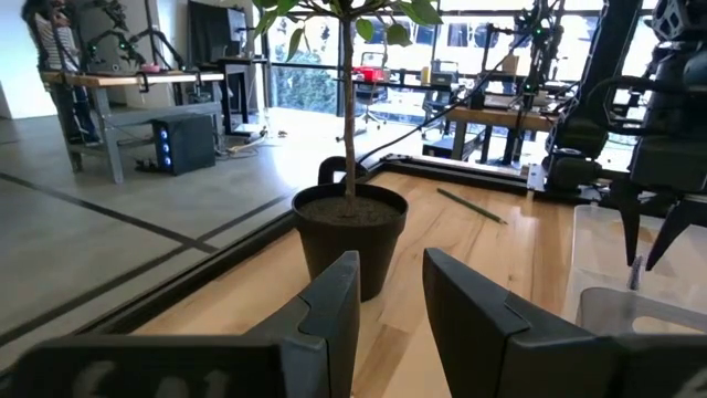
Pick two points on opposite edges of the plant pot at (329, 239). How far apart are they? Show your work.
Real size ≈ 10.3 cm
Edges: (295, 216), (393, 251)
Size in pixels = √((393 − 295)² + (251 − 216)²) = 104 px
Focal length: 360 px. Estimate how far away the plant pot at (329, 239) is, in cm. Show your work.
Depth = focal length × real size / size in pixels = 360 × 10.3 / 104 = 35.7 cm
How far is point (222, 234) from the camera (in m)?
2.278
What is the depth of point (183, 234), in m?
2.251
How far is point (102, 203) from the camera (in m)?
2.617
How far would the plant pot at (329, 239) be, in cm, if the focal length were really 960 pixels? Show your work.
Depth = focal length × real size / size in pixels = 960 × 10.3 / 104 = 95.1 cm
